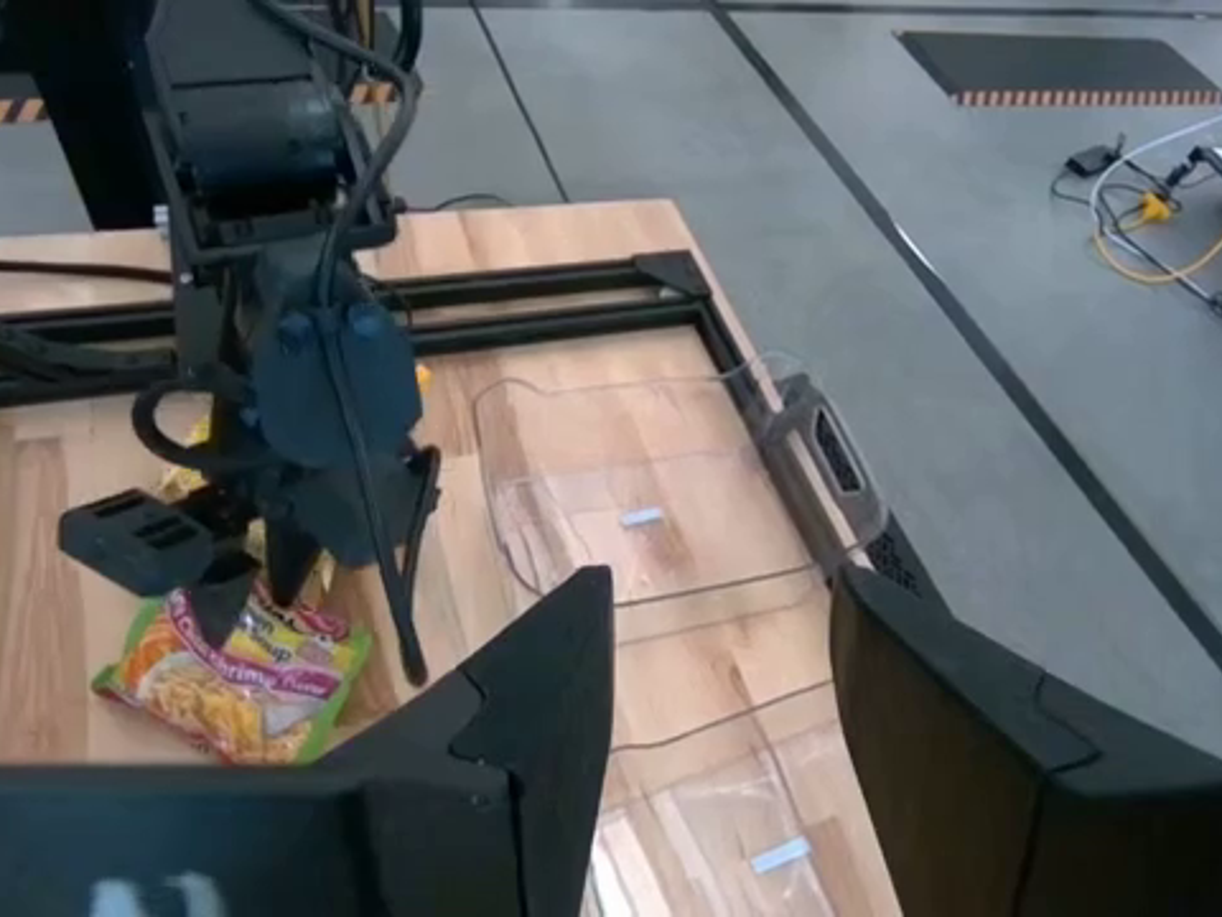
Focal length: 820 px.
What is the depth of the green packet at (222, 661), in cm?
50.5
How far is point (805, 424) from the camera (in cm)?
64.3
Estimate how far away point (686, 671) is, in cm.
56.9
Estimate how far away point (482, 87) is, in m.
2.31
